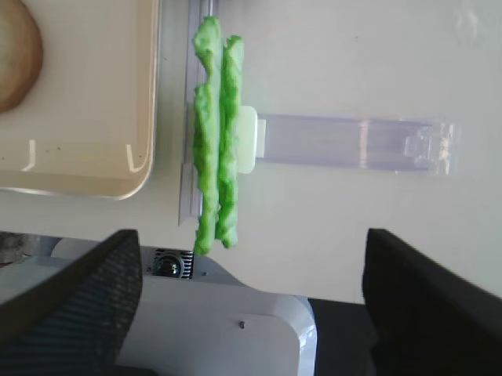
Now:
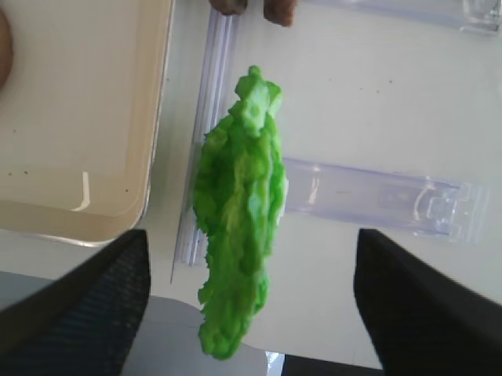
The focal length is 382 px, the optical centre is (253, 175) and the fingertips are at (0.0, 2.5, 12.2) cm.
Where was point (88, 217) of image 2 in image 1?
[108, 180]
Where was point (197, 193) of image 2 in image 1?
[195, 149]
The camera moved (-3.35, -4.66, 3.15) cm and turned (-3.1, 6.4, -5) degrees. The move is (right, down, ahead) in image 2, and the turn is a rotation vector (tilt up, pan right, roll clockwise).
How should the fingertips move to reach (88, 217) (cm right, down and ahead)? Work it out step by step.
Match in image 1: (108, 180)
Lens distortion: small
With the camera's turn undone = (108, 180) rotated by (3.1, -6.4, 5) degrees = (58, 144)
Parallax in y = 144 - 217 = -73 px
Pixels from centre = 144 - 175 = -31 px
Depth = (focal length * move down - pixels from centre * move ahead) / parallax = (382 * (-4.66) - (-31) * 3.15) / (-73) = (-1780.12 - (-97.65)) / (-73) = -1682.47 / (-73) = 23.0 cm
Right of the camera = (x - centre x) * depth / focal length = (88 - 253) * 23.0 / 382 = -9.9 cm
Down from the camera = (y - centre y) * depth / focal length = (217 - 175) * 23.0 / 382 = 2.5 cm
From the fingertips = (right, down, depth) - fingertips = (-9.9, 2.5, 23.0) - (0.0, 2.5, 12.2) = (-9.9, 0.0, 10.8) cm
Between the fingers? no
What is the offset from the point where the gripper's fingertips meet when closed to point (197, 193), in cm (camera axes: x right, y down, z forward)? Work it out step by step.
Match in image 1: (195, 149)
Lens distortion: small
With the camera's turn undone = (195, 149) rotated by (3.1, -6.4, 5) degrees = (154, 120)
Parallax in y = 120 - 193 = -73 px
Pixels from centre = 120 - 175 = -55 px
Depth = (focal length * move down - pixels from centre * move ahead) / parallax = (382 * (-4.66) - (-55) * 3.15) / (-73) = (-1780.12 - (-173.25)) / (-73) = -1606.87 / (-73) = 22.0 cm
Right of the camera = (x - centre x) * depth / focal length = (197 - 253) * 22.0 / 382 = -3.2 cm
Down from the camera = (y - centre y) * depth / focal length = (193 - 175) * 22.0 / 382 = 1.0 cm
From the fingertips = (right, down, depth) - fingertips = (-3.2, 1.0, 22.0) - (0.0, 2.5, 12.2) = (-3.2, -1.5, 9.8) cm
Between the fingers? no
